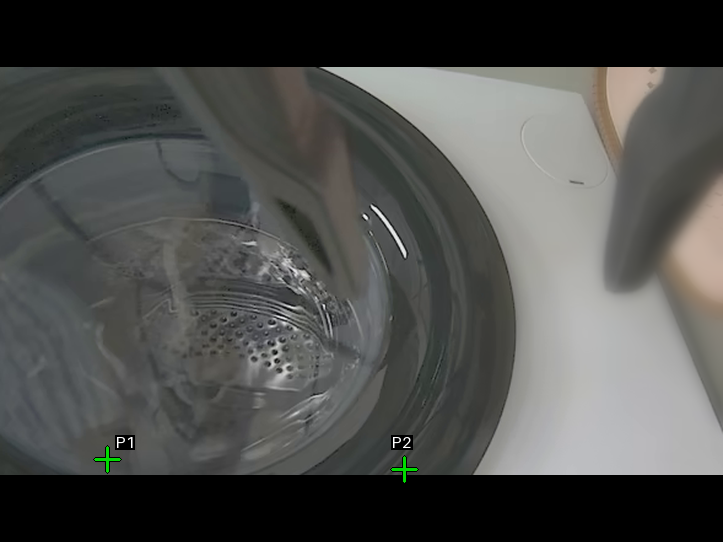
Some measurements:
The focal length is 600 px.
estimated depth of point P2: 12.5 inches
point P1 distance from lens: 13.3 inches
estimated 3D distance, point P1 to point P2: 6.3 inches
